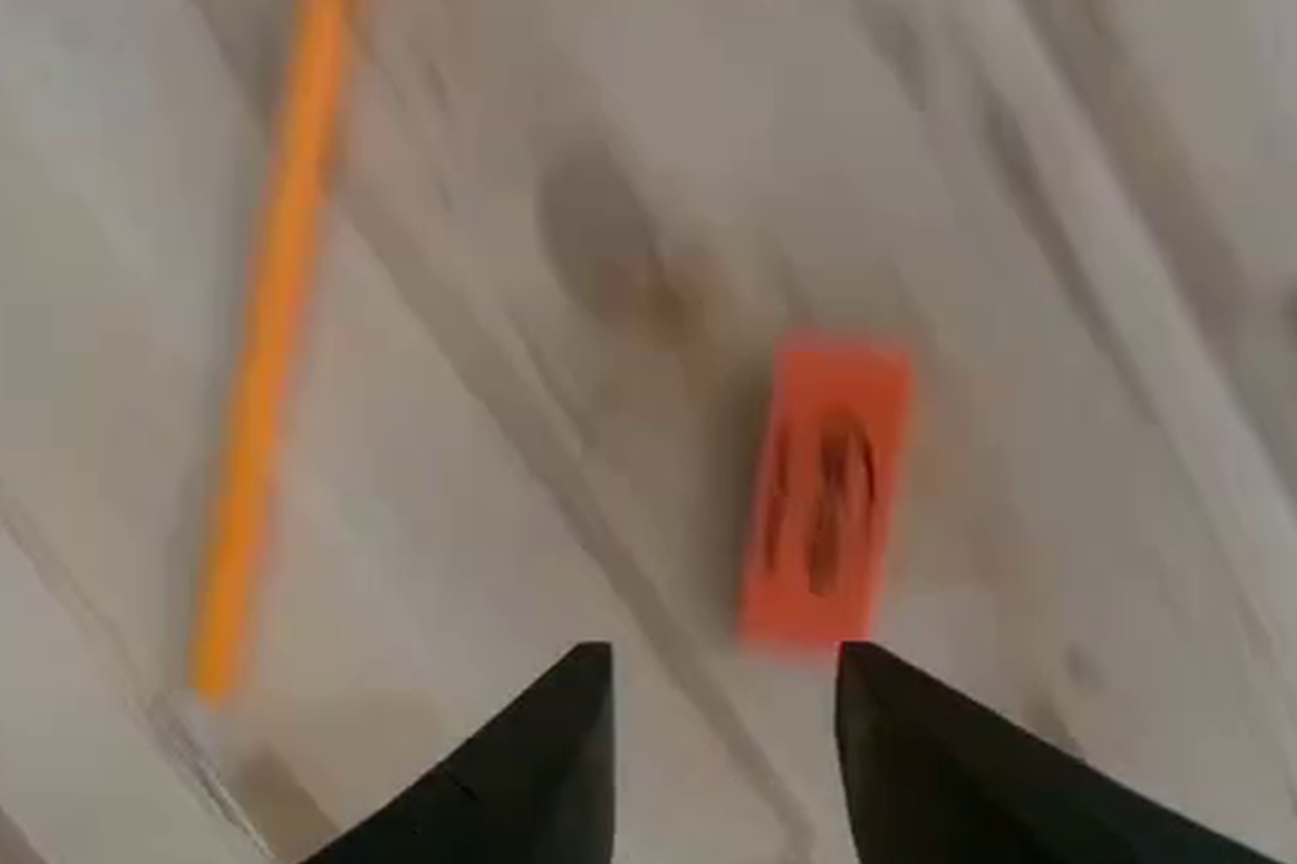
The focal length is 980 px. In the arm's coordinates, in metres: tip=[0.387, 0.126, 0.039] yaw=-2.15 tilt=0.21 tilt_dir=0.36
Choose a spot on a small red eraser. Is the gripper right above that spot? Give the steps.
Small red eraser: at (826, 531)
Going straight down, the gripper lands at: (759, 582)
Offset right in the picture ~ 0.009 m
Offset up in the picture ~ 0.008 m
Picture right, in the arm's axes = (cos(yaw), sin(yaw)) = (cos(-2.15), sin(-2.15)) = (-0.547, -0.837)
Picture up, in the arm's axes = (-sin(yaw), cos(yaw)) = (0.837, -0.547)
Move = offset right * picture right + offset up * picture up = 0.009 * (-0.547, -0.837) + 0.008 * (0.837, -0.547) = (0.002, -0.012) m
Target = tip + move = (0.387, 0.126) + (0.002, -0.012) = (0.389, 0.114) m
Distance to move = sqrt(0.002**2 + (-0.012)**2) = 0.012 m
Lined up (within 0.02 m)? 0.012 < 0.02, so yes
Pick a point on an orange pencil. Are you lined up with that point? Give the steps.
Orange pencil: at (272, 359)
Going straight down, the gripper lands at: (759, 582)
Offset right in the picture ~ -0.077 m
Offset up in the picture ~ 0.031 m
Picture right, in the arm's axes = (cos(yaw), sin(yaw)) = (cos(-2.15), sin(-2.15)) = (-0.547, -0.837)
Picture up, in the arm's axes = (-sin(yaw), cos(yaw)) = (0.837, -0.547)
Move = offset right * picture right + offset up * picture up = -0.077 * (-0.547, -0.837) + 0.031 * (0.837, -0.547) = (0.068, 0.047) m
Target = tip + move = (0.387, 0.126) + (0.068, 0.047) = (0.455, 0.173) m
Distance to move = sqrt(0.068**2 + 0.047**2) = 0.083 m
Lined up (within 0.02 m)? 0.083 >= 0.02, so no
